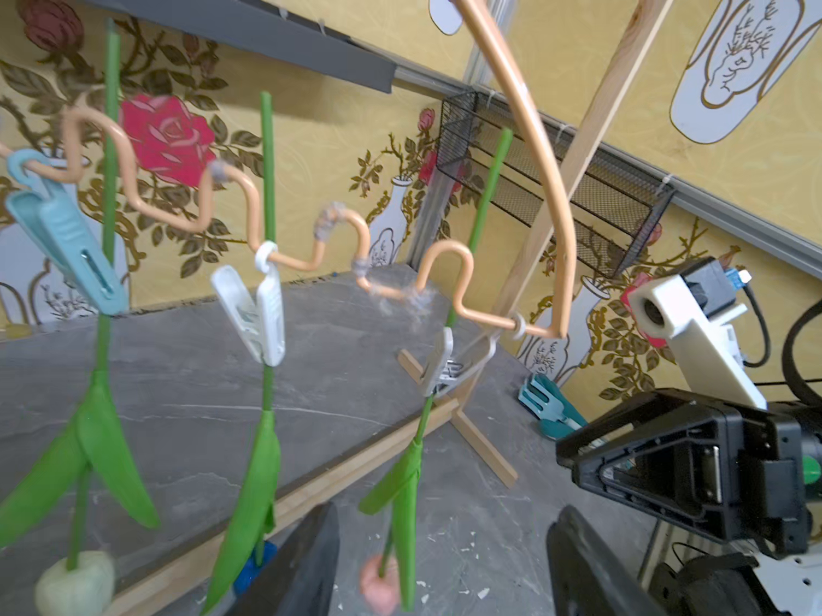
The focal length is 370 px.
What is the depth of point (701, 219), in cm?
59.6
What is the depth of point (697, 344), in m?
0.210
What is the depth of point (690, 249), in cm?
61.4
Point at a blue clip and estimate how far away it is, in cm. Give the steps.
Pixel: (50, 217)
Edge pixels: (42, 251), (84, 222)
Size in the image = √((84 − 42)² + (251 − 222)²) = 51 px
True size ≈ 2.4 cm
Depth = focal length × true size / size in the image = 370 × 2.4 / 51 = 17.4 cm
